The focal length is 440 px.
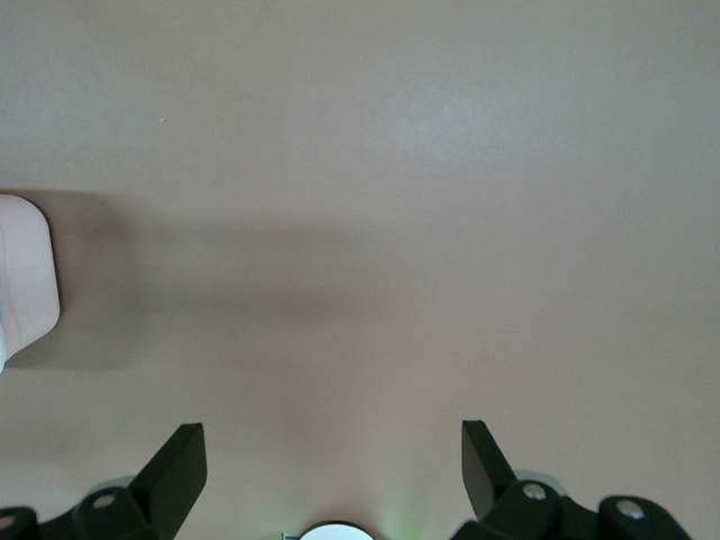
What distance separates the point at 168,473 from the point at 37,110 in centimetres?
61.2

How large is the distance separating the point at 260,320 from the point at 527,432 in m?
0.418

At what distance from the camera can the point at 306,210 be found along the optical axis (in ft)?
1.854

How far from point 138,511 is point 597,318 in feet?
2.005

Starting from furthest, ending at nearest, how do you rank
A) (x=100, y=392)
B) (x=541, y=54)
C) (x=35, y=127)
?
(x=100, y=392) > (x=35, y=127) > (x=541, y=54)

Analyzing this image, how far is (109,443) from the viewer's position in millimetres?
658

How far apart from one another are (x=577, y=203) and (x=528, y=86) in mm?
159

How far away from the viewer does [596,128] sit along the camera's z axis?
0.530 metres

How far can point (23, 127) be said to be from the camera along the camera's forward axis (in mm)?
550

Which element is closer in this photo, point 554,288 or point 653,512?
point 653,512

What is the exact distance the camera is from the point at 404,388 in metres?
0.621

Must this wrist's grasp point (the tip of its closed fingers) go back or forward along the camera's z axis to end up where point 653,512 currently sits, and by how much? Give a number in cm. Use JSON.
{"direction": "back", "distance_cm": 7.1}

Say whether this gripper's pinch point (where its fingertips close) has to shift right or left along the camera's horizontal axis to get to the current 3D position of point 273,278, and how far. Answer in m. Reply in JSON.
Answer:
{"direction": "left", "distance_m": 0.109}

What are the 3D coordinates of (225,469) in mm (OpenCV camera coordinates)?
(-210, 303, 663)

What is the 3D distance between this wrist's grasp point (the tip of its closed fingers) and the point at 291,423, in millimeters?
512

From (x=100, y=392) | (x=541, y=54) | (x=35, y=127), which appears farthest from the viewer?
(x=100, y=392)

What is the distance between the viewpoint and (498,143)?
21.17 inches

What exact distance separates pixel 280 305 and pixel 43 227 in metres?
0.322

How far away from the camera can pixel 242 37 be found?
518 mm

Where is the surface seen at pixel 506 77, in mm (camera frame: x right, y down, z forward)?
(173, -234, 519)

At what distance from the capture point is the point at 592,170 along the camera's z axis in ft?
1.778

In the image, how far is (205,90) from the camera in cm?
53.3

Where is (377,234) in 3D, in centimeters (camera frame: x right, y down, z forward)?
(1.9, -4.9, 57.0)

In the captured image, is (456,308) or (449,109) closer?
(449,109)

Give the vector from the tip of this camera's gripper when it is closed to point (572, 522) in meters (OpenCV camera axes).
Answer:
(0.059, -0.002, -0.065)

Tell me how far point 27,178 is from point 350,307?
18.00 inches
